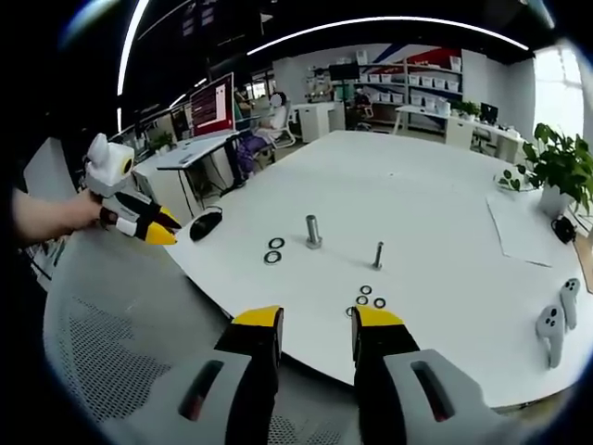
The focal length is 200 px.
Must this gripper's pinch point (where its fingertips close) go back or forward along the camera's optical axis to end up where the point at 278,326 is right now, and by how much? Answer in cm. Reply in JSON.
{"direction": "back", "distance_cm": 3.9}

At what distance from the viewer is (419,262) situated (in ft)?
1.03

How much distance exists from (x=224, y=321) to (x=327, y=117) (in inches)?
156.09

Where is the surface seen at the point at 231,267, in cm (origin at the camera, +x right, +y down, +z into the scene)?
(-16.1, 9.3, 37.0)

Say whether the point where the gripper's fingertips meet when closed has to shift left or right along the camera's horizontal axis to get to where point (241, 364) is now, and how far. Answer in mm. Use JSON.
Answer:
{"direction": "left", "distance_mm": 36}

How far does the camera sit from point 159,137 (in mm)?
2387

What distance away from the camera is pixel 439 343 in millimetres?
192

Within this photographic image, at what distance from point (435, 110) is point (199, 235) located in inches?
134.61

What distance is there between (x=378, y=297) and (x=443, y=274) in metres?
0.13

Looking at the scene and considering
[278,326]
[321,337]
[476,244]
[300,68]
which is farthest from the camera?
[300,68]

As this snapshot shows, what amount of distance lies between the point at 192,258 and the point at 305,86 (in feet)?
19.12

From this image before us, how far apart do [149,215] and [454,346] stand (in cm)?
49.9

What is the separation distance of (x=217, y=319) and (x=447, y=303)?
389 millimetres

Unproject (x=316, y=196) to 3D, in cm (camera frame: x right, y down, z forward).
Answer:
(1.7, -7.2, 54.4)

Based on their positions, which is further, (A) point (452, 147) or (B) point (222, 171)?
(B) point (222, 171)

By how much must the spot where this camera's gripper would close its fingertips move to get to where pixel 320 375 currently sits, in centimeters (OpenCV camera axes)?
(0.2, 14.7, 7.3)

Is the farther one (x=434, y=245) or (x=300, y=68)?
(x=300, y=68)

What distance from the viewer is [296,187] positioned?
60.3cm

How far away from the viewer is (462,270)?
27.7 centimetres

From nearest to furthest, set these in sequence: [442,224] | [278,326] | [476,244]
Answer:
1. [278,326]
2. [476,244]
3. [442,224]

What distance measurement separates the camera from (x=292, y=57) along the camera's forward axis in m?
4.25

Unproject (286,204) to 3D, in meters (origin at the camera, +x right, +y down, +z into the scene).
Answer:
(-0.064, -0.047, 0.530)

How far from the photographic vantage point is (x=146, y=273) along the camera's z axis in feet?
1.25

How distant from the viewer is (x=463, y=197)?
17.82 inches

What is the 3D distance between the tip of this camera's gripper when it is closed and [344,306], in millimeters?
171

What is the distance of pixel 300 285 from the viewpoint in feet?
1.05

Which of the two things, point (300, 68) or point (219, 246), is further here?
point (300, 68)
